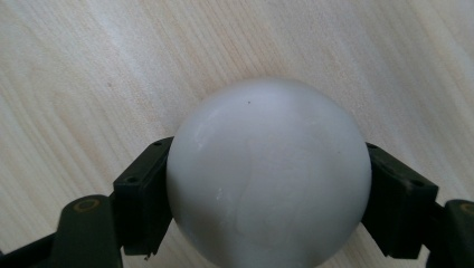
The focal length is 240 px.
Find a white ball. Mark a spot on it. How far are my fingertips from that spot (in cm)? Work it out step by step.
Where the fingertips would meet: at (255, 148), depth ≈ 11.2 cm
White ball: at (268, 179), depth ≈ 6.6 cm
Forward = object depth - fingertip depth = 6.6 - 11.2 = -4.6 cm
Right of the fingertips ≈ 0.0 cm
Down from the fingertips ≈ 0.6 cm
Total distance = √(forward² + right² + down²) = √((-4.6)² + 0.0² + 0.6²) = 4.6 cm
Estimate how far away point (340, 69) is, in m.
0.102
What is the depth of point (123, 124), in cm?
10.8
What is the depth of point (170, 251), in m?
0.118
